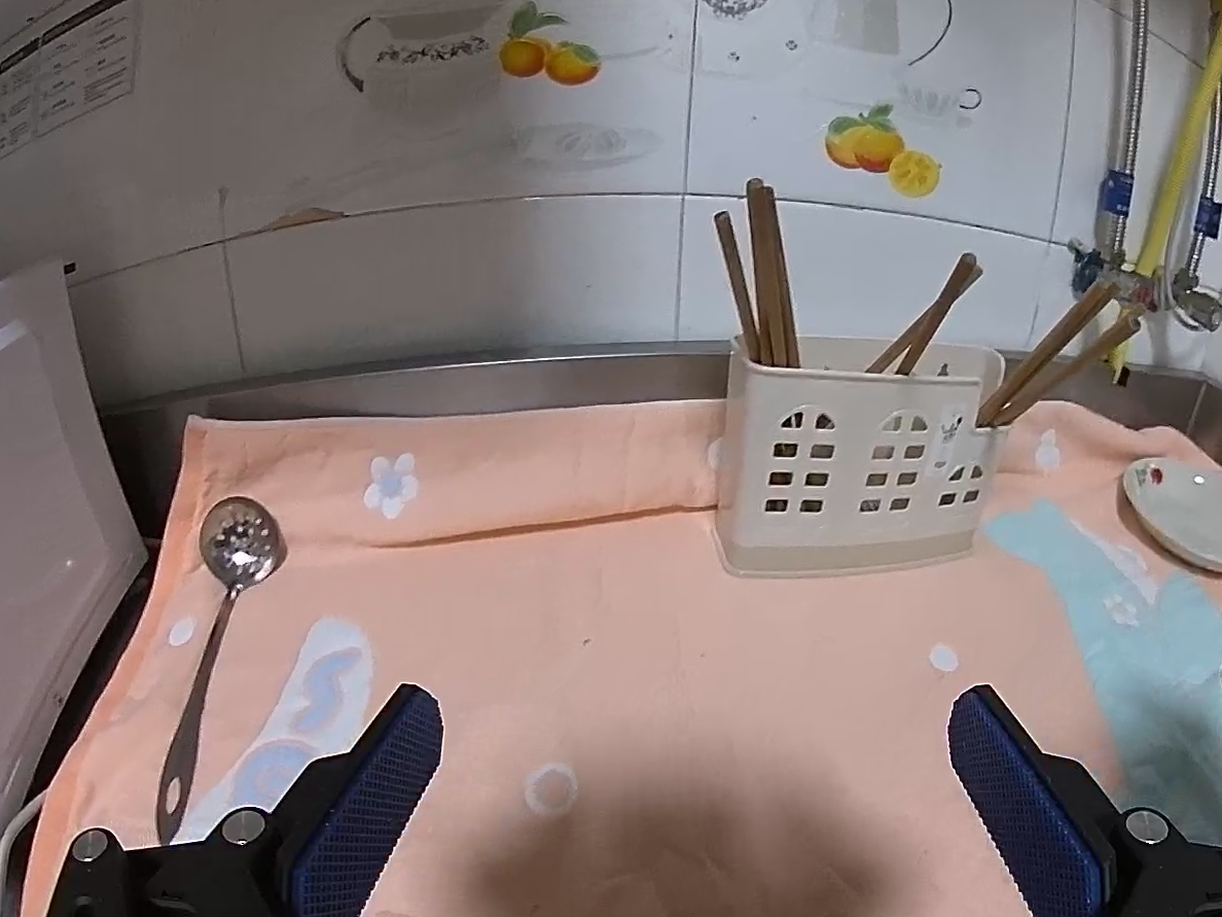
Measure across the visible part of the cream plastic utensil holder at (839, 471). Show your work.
True size ≈ 15.6 cm
Edge pixels: (857, 571), (867, 339)
Apparent size = √((867 − 857)² + (571 − 339)²) = 232 px
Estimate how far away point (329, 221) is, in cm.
34.2
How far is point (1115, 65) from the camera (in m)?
0.37
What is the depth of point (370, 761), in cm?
8.2
